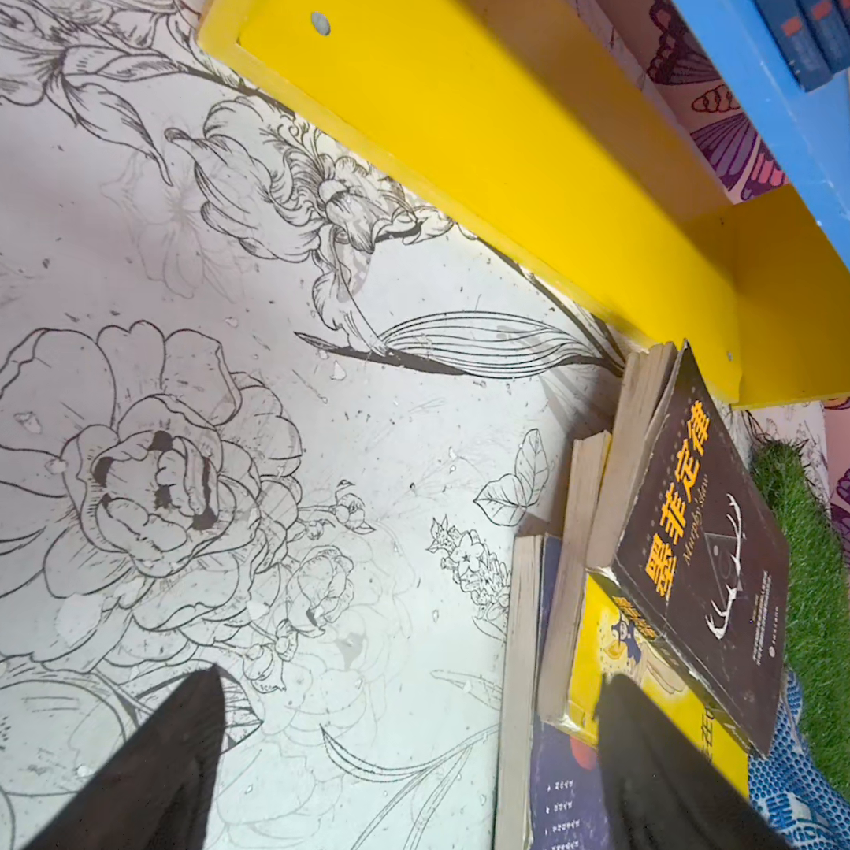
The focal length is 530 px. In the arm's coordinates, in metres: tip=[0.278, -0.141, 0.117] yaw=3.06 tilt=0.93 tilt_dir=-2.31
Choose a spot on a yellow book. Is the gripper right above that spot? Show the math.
Yellow book: at (608, 651)
Going straight down, the gripper lands at: (192, 628)
Gap right in the image ≈ 0.196 m
Gap up in the image ≈ -0.026 m
Image right, in the arm's axes = (cos(yaw), sin(yaw)) = (cos(3.06), sin(3.06)) = (-0.997, 0.082)
Image up, in the arm's axes = (-sin(yaw), cos(yaw)) = (-0.082, -0.997)
Move = gap right × image right + gap up × image up = 0.196 × (-0.997, 0.082) + (-0.026) × (-0.082, -0.997) = (-0.193, 0.042) m
New position = tip + move = (0.278, -0.141) + (-0.193, 0.042) = (0.085, -0.099) m
Distance to move = √((-0.193)² + 0.042²) = 0.198 m
Lined up (within 0.02 m)? 0.198 ≥ 0.02, so no
